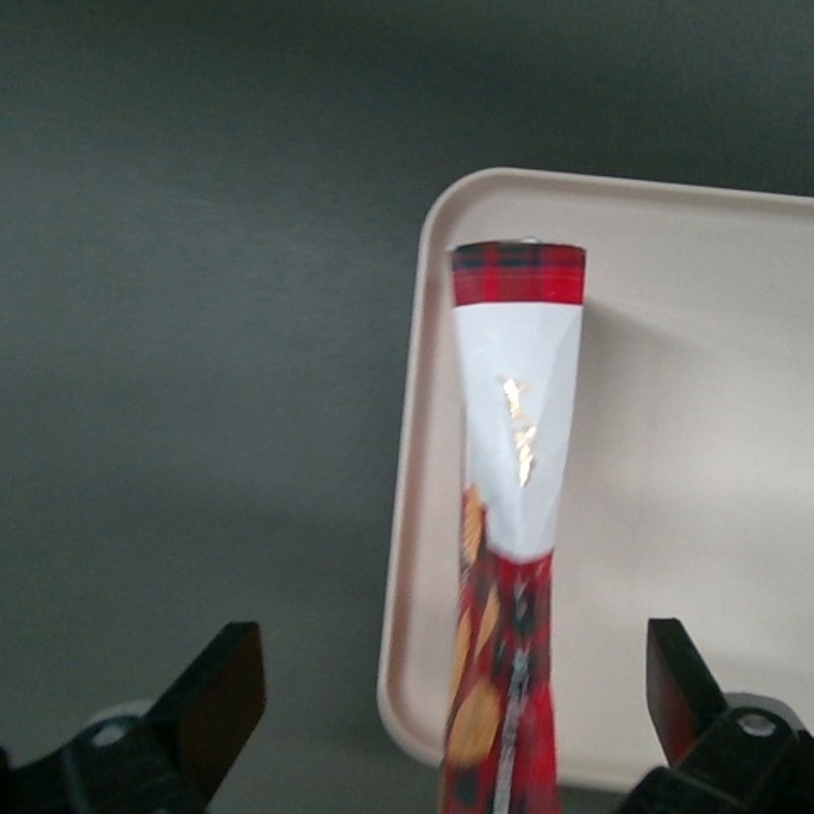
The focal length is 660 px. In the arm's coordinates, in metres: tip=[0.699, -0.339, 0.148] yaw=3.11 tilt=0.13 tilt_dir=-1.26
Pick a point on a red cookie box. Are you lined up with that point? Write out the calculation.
Red cookie box: pixel (514, 511)
Spot straight below the gripper: (463, 584)
Error right in the image ≈ 0.016 m
Error up in the image ≈ 0.025 m
Image right, in the arm's axes = (cos(yaw), sin(yaw)) = (cos(3.11), sin(3.11)) = (-1.000, 0.032)
Image up, in the arm's axes = (-sin(yaw), cos(yaw)) = (-0.032, -1.000)
Move = error right × image right + error up × image up = 0.016 × (-1.000, 0.032) + 0.025 × (-0.032, -1.000) = (-0.017, -0.024) m
New position = tip + move = (0.699, -0.339) + (-0.017, -0.024) = (0.682, -0.363) m
Length of the move = √((-0.017)² + (-0.024)²) = 0.029 m
Lined up (within 0.02 m)? 0.029 ≥ 0.02, so no
